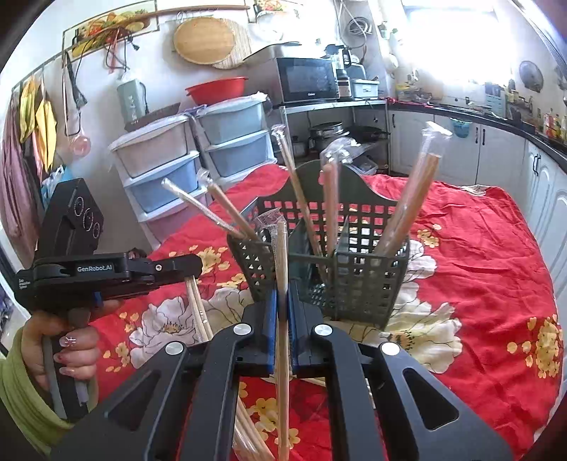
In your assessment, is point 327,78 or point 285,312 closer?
point 285,312

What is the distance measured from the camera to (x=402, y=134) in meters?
1.517

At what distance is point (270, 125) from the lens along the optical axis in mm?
1016

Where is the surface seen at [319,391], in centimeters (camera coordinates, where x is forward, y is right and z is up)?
(16.4, 3.6, -15.0)

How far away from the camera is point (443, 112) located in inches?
43.98

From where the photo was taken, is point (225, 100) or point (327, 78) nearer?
point (225, 100)

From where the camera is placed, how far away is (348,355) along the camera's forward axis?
6.2 cm

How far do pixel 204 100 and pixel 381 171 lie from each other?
1.481 meters

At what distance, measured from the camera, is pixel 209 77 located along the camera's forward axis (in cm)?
94.7

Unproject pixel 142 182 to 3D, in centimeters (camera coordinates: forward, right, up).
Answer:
(70.1, -53.4, 19.7)

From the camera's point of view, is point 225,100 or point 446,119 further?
point 446,119

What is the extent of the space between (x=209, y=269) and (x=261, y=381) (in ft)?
0.726

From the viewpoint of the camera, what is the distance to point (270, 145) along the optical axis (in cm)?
104.2

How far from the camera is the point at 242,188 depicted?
621 mm

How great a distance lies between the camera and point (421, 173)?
0.405ft

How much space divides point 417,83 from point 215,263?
229.2 centimetres

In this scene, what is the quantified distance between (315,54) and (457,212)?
53.71 inches

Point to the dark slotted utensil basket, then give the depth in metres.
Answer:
(358,280), 0.185 metres
